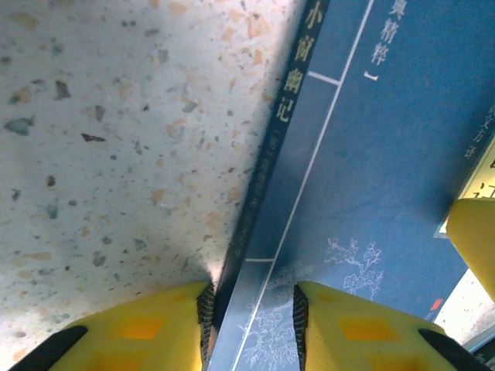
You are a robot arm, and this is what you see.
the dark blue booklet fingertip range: 6 centimetres
